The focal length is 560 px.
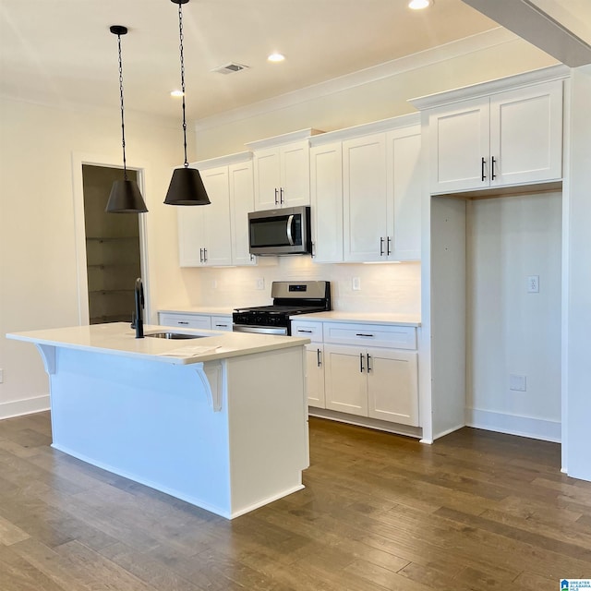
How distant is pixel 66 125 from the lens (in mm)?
5348

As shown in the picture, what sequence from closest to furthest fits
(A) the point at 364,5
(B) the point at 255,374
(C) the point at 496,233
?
(B) the point at 255,374 < (A) the point at 364,5 < (C) the point at 496,233

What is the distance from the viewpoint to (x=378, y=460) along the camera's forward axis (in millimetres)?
3629

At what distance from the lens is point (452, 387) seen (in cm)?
416

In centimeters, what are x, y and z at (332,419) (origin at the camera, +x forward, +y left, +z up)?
(462, -31, -102)

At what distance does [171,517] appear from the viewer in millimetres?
2869

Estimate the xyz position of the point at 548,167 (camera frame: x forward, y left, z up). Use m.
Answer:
(3.31, -1.49, 0.75)

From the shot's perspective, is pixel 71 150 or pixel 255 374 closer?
pixel 255 374

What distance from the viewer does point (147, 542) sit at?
261cm

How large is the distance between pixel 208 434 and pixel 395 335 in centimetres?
169

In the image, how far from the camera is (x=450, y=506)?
2.89 m

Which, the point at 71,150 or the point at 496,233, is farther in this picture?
the point at 71,150

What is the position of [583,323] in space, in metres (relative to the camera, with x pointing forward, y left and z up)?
(3.17, -1.62, -0.16)

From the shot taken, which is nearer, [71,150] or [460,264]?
[460,264]

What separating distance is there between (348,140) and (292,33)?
963 mm

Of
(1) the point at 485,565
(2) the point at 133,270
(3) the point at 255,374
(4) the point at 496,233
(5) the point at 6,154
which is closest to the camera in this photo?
(1) the point at 485,565

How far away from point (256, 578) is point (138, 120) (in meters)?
4.90

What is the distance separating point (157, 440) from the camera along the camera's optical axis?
325 centimetres

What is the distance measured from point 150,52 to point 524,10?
2854 mm

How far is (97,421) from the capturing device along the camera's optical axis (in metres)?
3.73

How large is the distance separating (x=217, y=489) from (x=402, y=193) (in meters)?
2.52

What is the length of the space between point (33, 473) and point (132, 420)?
0.79 meters

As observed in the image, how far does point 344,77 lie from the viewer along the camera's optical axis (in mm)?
4883
